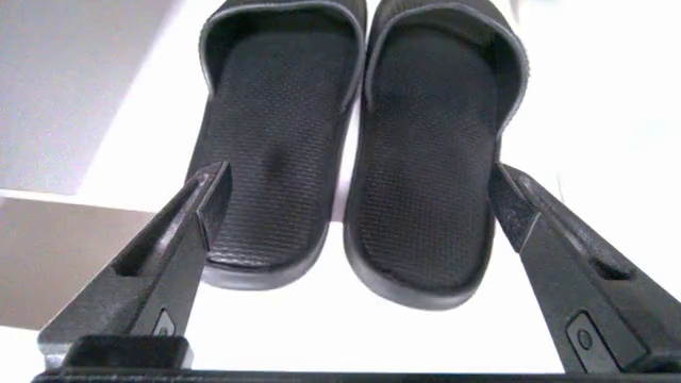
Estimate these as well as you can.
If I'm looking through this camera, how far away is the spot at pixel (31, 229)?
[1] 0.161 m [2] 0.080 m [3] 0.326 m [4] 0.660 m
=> [1]
